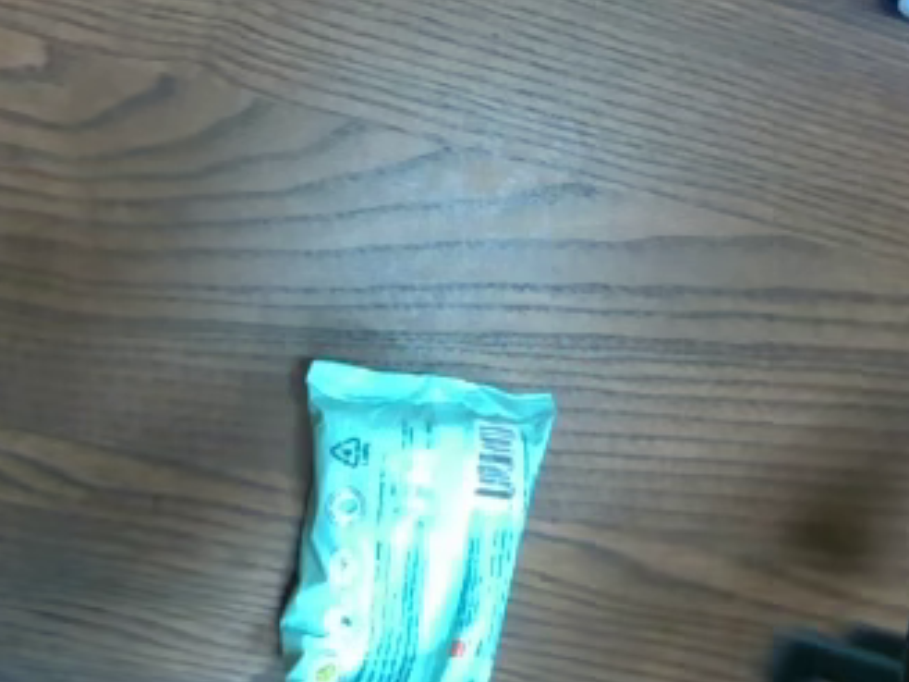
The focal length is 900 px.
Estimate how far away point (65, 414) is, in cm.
28.7
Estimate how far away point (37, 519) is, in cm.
28.7
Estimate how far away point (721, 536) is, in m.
0.332
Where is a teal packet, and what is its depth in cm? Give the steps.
Location: (428, 442)
Opposite edges: (300, 561), (508, 595)
Span in pixels = √((508 - 300)² + (595 - 561)²) = 211 px
Real span ≈ 6.8 cm
Depth = focal length × real span / span in pixels = 900 × 6.8 / 211 = 29.0 cm
